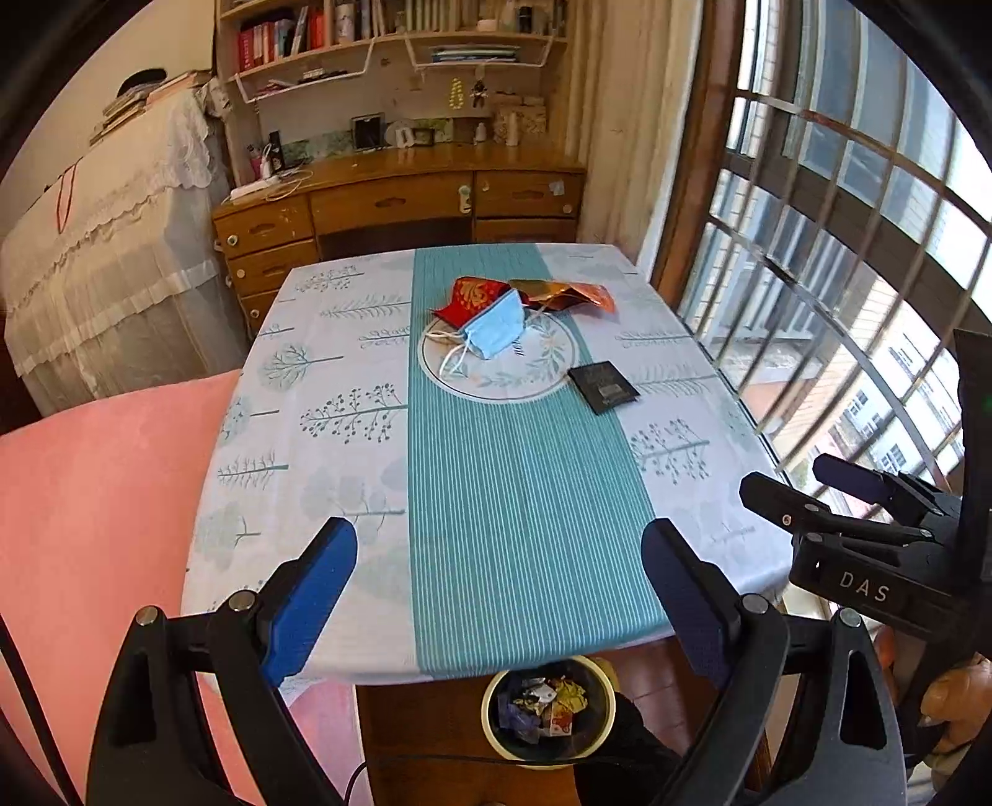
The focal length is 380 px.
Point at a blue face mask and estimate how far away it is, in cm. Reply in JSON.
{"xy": [496, 323], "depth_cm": 45.5}
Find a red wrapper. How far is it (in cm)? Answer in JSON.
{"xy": [470, 296], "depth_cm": 49.7}
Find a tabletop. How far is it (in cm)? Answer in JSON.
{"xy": [348, 447], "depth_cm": 37.5}
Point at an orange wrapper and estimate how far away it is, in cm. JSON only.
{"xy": [576, 294], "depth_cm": 50.0}
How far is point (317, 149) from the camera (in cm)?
112.5
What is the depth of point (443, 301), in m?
0.543
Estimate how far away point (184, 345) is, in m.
1.011
